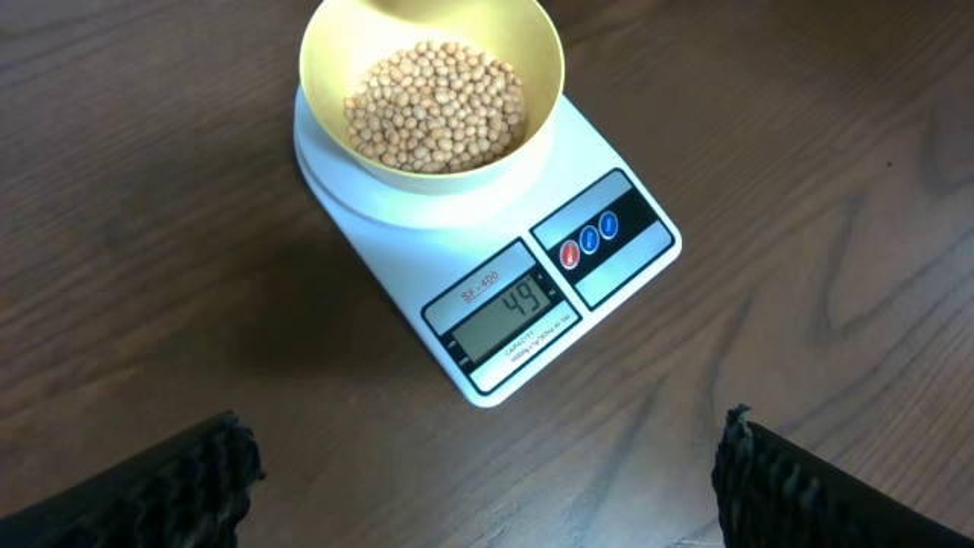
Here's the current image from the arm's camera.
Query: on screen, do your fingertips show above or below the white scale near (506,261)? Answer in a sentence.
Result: In the 2D image, the fingertips are below the white scale near (506,261).
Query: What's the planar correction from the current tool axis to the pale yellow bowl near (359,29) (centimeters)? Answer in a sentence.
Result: Move 6.5 cm to the left and 7.4 cm up to align with the pale yellow bowl.
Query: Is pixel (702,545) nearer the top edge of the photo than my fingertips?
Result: No.
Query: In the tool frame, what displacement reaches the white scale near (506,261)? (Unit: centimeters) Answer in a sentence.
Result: In the gripper's frame, the offset from the fingertips to the white scale near (506,261) is 0.8 cm to the right, 3.7 cm down and 16.8 cm forward.
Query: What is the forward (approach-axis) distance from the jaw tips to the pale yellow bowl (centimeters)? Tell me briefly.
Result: Approx. 20.3 cm.
